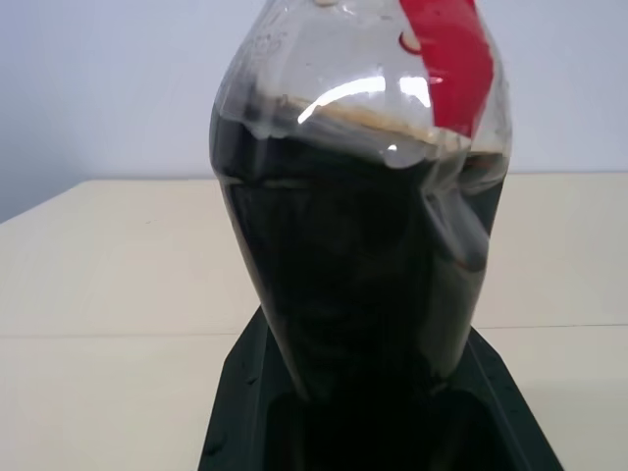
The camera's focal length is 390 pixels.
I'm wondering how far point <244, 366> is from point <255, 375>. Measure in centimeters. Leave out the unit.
0.3
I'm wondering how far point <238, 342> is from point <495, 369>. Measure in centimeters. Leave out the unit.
4.7
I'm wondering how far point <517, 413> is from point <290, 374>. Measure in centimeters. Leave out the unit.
3.7
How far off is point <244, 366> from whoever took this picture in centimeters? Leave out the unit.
6.6
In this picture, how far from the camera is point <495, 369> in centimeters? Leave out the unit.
7.0
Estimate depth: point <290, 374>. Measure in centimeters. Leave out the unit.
6.4
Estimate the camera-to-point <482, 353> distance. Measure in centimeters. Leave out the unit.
7.3
